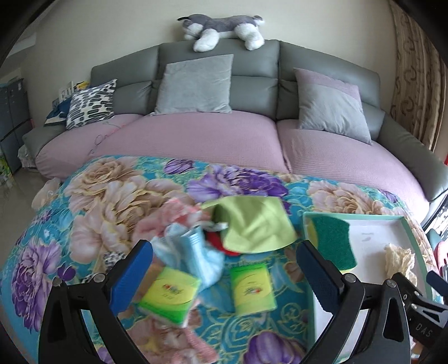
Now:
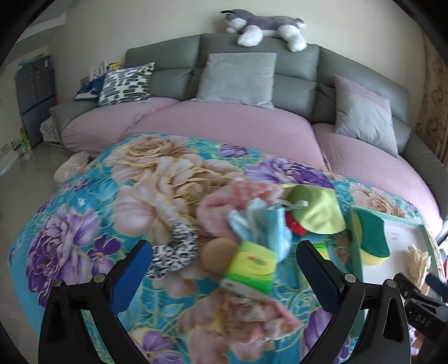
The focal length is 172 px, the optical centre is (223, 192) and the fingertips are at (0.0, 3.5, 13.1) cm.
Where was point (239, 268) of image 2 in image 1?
[151, 297]
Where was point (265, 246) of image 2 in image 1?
[187, 272]
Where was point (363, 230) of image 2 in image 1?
[320, 240]
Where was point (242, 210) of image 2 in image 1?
[162, 236]
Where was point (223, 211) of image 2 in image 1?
[149, 237]
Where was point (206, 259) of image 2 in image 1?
[142, 283]
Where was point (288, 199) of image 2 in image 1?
[213, 220]
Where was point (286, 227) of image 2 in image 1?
[209, 250]
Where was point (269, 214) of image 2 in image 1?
[184, 241]
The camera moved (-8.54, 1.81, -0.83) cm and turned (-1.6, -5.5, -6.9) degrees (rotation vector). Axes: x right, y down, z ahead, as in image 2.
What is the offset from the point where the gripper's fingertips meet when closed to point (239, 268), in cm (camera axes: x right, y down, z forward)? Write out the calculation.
Same point in image 1: (151, 297)
Lens distortion: too large to triangulate
Depth ~ 15.7 cm
Right of the camera ~ 1.5 cm
Down from the camera ~ 7.4 cm
Offset = (right, down, depth) - fingertips = (1.5, 7.4, 15.7) - (0.0, 3.5, 13.1) = (1.5, 3.9, 2.6) cm
Between the fingers? no
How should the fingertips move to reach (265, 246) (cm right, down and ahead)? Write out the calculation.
Same point in image 1: (187, 272)
Lens distortion: too large to triangulate
Depth ~ 19.8 cm
Right of the camera ~ 5.2 cm
Down from the camera ~ 6.5 cm
Offset = (right, down, depth) - fingertips = (5.2, 6.5, 19.8) - (0.0, 3.5, 13.1) = (5.2, 3.0, 6.7) cm
Between the fingers? no
